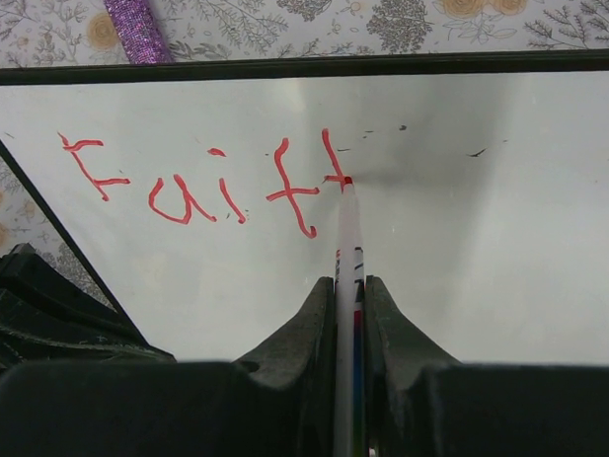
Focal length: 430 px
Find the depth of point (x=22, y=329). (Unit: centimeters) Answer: 28.7 centimeters.
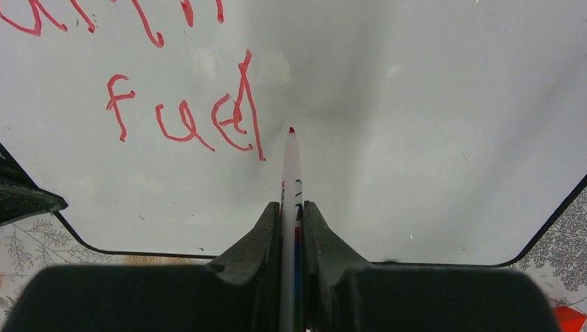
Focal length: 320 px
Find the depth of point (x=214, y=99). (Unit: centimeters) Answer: 19.0 centimeters.
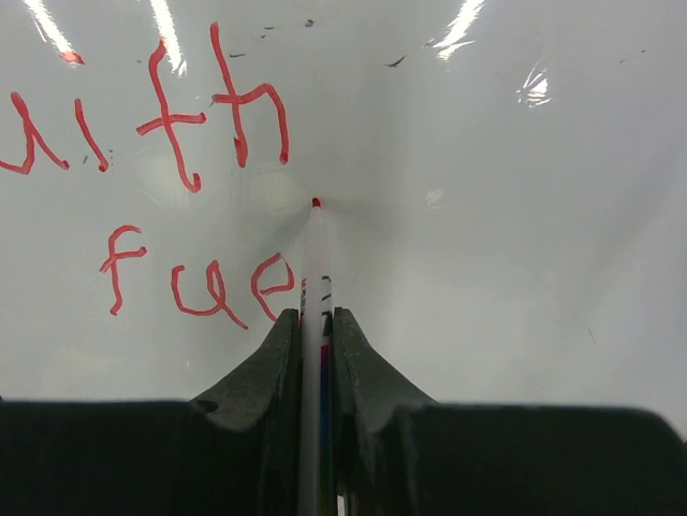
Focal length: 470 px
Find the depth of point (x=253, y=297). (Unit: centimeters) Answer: 21.1 centimeters.
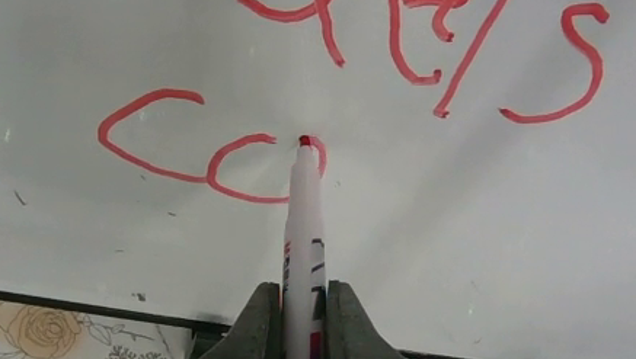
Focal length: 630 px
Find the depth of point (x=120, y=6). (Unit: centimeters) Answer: 15.3 centimeters.
